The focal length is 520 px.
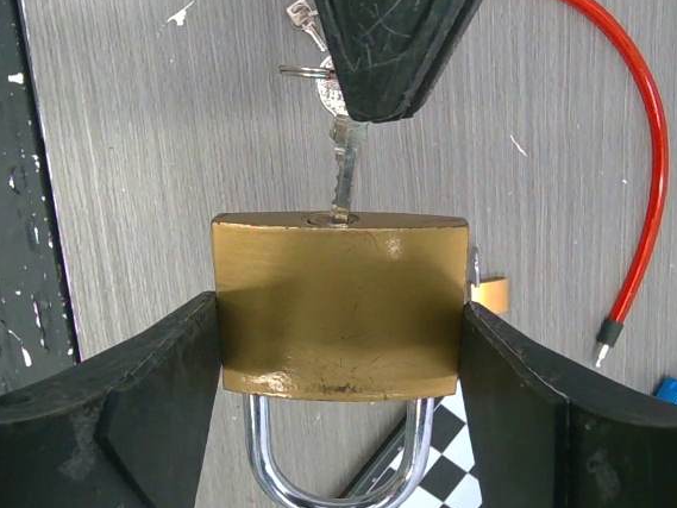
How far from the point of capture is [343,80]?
0.379 feet

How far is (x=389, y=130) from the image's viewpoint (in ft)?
1.368

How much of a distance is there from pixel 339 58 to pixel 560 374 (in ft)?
0.258

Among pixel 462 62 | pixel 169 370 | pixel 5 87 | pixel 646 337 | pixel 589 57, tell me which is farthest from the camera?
pixel 646 337

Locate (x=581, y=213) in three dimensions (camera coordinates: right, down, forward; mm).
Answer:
(230, -38, 478)

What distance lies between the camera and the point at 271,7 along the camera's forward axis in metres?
0.378

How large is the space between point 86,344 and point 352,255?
333 millimetres

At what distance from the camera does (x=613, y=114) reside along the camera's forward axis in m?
0.467

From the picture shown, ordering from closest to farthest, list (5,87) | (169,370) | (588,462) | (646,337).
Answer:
(588,462), (169,370), (5,87), (646,337)

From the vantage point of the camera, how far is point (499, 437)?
0.102 m

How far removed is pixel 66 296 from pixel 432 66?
0.358 m

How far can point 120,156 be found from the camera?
1.222 feet

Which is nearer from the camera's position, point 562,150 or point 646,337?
point 562,150

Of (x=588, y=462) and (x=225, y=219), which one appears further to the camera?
(x=225, y=219)

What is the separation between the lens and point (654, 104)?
46.5cm

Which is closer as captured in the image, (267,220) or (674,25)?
(267,220)

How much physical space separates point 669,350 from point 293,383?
0.544 m

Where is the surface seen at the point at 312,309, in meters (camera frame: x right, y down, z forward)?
(-0.007, 0.014, 0.134)

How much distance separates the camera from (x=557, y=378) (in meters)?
0.085

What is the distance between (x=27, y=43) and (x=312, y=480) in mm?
407

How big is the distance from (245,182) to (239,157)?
0.019 metres

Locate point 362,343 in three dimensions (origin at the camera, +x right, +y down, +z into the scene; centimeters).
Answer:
(0.6, 2.3, 13.6)

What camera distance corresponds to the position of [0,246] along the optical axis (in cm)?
36.4
